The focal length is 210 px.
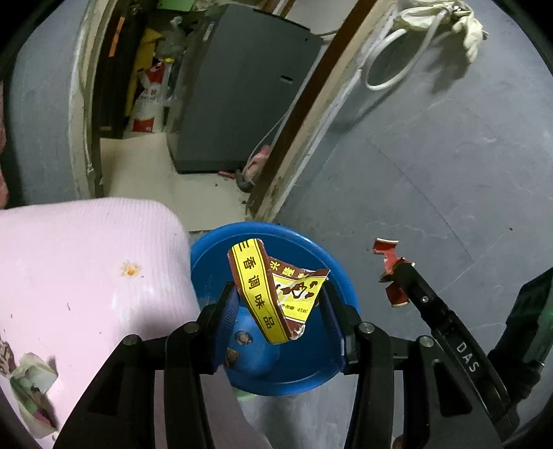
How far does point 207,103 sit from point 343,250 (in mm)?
806

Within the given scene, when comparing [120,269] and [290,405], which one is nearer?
[120,269]

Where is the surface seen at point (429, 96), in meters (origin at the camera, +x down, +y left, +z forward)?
(-0.400, -0.444, 0.405)

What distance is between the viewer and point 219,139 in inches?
36.13

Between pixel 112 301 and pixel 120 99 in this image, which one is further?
pixel 120 99

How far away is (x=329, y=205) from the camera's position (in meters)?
0.78

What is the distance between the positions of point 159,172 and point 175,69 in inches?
28.59

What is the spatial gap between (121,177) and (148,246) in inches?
37.87

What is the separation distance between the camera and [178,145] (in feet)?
2.76

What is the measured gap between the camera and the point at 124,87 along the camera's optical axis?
2.476 ft

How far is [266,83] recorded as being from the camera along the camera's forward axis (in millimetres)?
773

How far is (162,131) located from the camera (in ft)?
3.81

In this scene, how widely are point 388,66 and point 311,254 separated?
67.7 centimetres

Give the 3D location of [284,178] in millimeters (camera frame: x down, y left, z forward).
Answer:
(-208, -27, 799)

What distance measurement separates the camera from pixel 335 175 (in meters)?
0.75

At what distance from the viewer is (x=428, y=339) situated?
6.2 centimetres

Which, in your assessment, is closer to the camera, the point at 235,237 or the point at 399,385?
the point at 235,237

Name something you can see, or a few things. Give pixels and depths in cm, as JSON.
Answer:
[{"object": "crumpled brown-and-yellow seasoning packet", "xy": [276, 294], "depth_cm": 10.8}]
